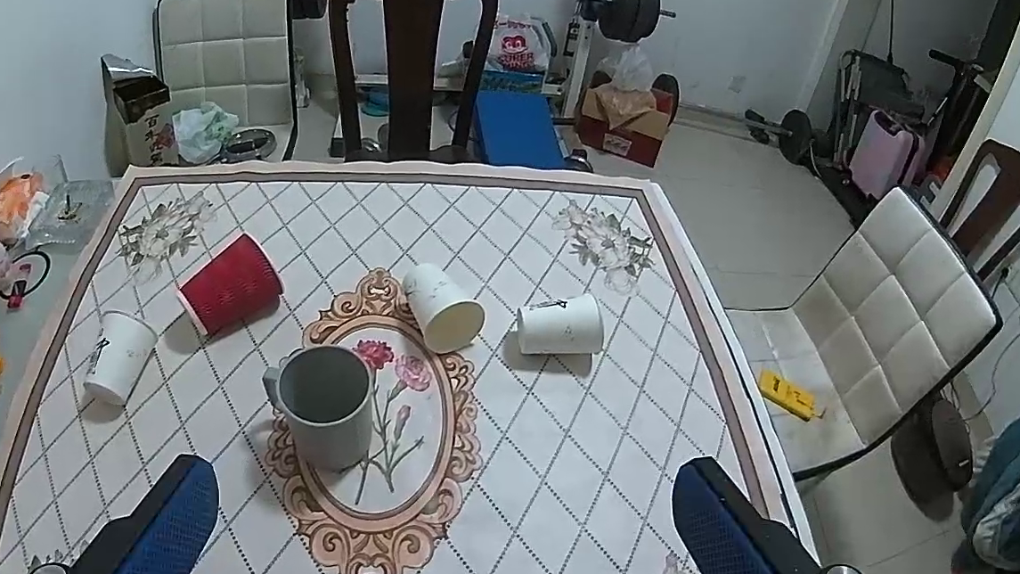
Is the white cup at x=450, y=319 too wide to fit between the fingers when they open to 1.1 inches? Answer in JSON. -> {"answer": true}
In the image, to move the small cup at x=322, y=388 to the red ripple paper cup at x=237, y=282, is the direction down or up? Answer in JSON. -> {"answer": "up"}
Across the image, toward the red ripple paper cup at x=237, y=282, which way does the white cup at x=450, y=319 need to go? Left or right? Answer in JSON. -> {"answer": "left"}
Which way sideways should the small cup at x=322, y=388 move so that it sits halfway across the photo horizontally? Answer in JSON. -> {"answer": "right"}
